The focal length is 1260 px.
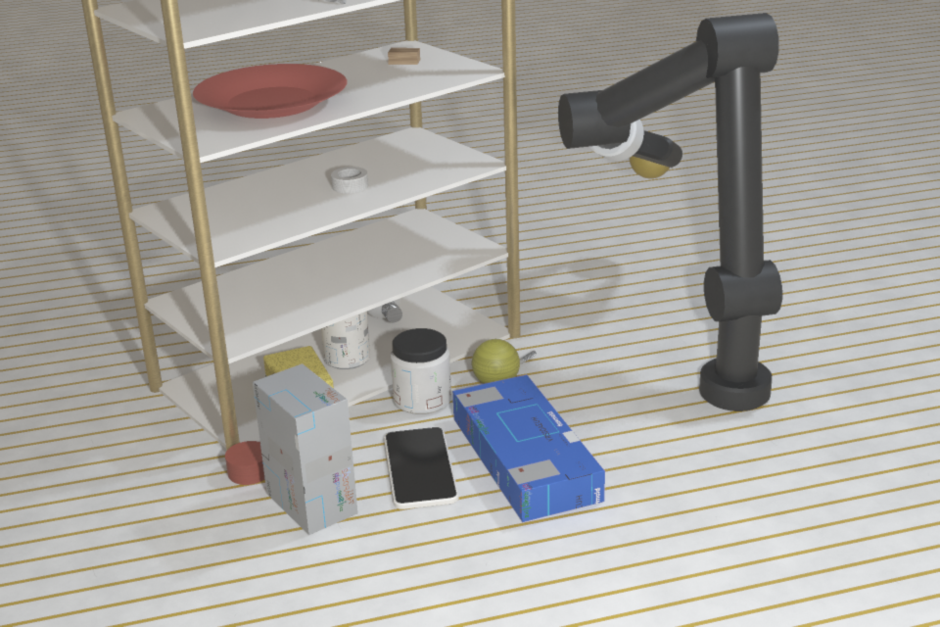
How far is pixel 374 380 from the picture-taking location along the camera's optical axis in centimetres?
175.9

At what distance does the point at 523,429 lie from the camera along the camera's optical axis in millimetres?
1566

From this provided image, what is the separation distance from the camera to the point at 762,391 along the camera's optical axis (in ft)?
5.450

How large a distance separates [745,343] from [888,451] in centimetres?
22.1

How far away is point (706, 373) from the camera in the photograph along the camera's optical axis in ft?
5.546

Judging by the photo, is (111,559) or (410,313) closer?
(111,559)

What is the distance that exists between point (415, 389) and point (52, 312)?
0.678 metres

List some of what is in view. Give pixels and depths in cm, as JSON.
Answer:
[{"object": "block", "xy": [403, 56], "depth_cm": 172.2}, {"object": "ball", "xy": [495, 361], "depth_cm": 170.4}]

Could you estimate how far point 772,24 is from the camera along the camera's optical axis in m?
1.527

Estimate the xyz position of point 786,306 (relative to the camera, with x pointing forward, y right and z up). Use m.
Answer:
(1.927, 0.483, 0.011)

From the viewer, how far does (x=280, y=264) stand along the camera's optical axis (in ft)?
5.891

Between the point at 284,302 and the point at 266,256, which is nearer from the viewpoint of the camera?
the point at 284,302

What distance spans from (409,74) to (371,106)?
0.434 feet

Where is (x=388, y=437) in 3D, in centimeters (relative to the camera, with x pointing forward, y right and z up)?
(162.8, -10.5, -16.0)

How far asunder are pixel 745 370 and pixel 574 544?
0.380 meters

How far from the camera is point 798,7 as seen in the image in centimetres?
346.3

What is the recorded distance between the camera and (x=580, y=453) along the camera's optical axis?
4.974ft

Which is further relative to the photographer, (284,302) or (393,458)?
(284,302)
